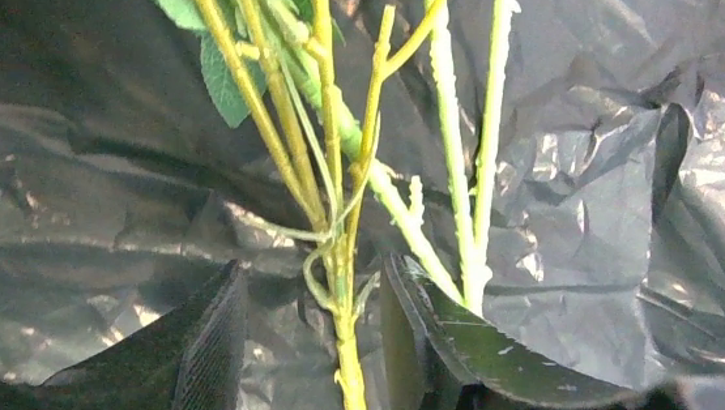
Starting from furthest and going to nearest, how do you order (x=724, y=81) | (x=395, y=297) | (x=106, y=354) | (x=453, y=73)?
1. (x=724, y=81)
2. (x=453, y=73)
3. (x=395, y=297)
4. (x=106, y=354)

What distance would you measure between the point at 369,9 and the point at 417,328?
8.3cm

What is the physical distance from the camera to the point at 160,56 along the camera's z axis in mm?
130

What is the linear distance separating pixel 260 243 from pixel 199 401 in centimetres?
7.5

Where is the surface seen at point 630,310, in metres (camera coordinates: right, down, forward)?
(0.110, 0.043, 0.241)

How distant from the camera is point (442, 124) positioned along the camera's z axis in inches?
6.27

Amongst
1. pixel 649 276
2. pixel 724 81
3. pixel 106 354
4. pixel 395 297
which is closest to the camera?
pixel 106 354

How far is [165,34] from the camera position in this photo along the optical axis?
0.129m

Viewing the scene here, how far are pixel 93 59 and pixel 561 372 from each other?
0.114 m

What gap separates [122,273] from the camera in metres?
0.140

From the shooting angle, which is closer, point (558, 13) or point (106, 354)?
point (106, 354)

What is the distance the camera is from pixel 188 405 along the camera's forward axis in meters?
0.075

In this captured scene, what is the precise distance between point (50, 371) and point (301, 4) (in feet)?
0.360

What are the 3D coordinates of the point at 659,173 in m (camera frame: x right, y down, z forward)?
(0.107, -0.012, 0.211)

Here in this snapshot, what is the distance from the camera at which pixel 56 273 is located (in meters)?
0.132

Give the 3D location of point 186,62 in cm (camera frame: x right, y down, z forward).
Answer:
(-4.3, -3.4, 13.2)

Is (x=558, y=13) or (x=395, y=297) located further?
(x=558, y=13)

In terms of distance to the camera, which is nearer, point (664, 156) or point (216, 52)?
point (216, 52)

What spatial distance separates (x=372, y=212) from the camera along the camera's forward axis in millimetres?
165

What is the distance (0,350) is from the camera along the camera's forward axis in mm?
130

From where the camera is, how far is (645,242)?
230 mm

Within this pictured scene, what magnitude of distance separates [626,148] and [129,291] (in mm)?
169

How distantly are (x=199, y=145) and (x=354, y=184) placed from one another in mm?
41
